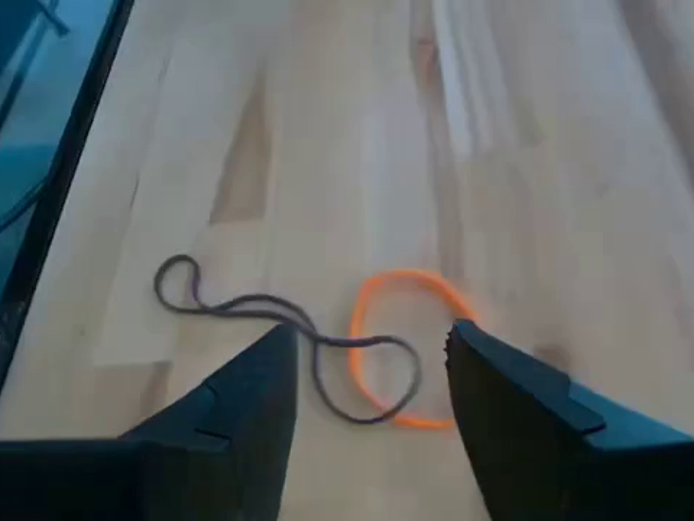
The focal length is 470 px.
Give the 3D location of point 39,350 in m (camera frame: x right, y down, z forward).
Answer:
(-0.155, 0.046, 0.231)

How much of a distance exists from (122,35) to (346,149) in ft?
0.785

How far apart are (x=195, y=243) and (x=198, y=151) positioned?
0.064 metres

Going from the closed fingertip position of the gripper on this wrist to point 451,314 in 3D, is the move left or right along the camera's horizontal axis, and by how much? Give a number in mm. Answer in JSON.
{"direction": "right", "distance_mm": 33}

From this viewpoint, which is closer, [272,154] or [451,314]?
[451,314]

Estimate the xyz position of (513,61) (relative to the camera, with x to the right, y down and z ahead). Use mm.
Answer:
(84, -100, 238)

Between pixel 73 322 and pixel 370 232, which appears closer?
pixel 370 232

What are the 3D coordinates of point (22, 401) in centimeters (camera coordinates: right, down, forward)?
(-15.6, 6.8, 21.9)

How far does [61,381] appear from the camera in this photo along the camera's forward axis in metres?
0.219

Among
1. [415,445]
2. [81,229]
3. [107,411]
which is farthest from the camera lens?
[81,229]

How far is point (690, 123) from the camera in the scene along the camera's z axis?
19.7 centimetres

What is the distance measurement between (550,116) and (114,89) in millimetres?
282

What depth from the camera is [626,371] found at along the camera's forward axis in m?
0.162

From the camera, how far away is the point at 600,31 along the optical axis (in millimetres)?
232

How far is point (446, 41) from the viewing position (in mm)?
257

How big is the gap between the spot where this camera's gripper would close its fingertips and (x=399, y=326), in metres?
0.081

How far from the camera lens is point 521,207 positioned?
0.655ft

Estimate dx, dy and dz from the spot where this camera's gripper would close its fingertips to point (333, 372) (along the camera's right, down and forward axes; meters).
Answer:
(-0.013, 0.026, 0.077)

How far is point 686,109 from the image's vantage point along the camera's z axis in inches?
7.92

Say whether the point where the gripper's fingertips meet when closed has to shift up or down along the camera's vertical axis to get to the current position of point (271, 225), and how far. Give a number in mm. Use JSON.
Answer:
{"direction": "up", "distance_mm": 36}

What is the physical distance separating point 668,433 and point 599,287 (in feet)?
0.416

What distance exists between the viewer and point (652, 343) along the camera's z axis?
0.536ft

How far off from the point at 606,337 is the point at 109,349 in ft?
0.698

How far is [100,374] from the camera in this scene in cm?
21.5

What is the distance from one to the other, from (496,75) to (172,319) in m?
0.198

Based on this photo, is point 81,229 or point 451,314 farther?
point 81,229

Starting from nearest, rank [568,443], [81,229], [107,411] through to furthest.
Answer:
[568,443]
[107,411]
[81,229]
